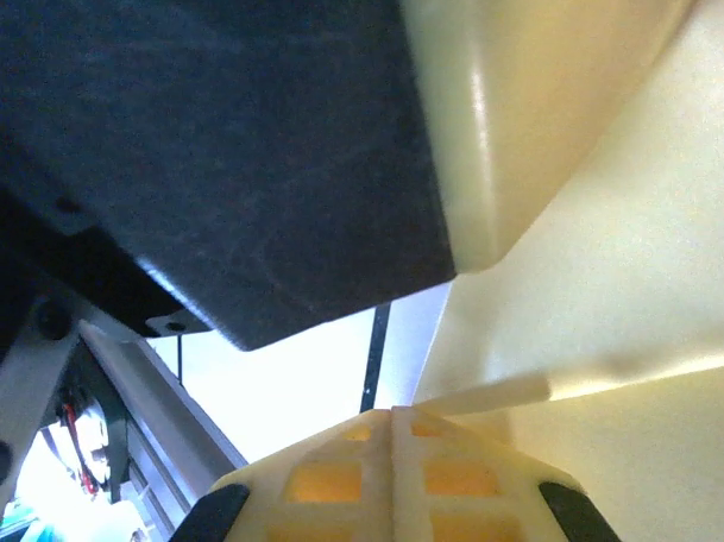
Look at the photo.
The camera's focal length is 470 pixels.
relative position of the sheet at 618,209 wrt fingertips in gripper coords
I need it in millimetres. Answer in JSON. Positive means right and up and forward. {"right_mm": 30, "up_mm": 51, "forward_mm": -9}
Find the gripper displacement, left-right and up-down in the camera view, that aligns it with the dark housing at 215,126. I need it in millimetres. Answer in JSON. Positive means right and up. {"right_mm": -13, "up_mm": 66}
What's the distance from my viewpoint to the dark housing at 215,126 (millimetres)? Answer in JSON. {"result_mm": 33}
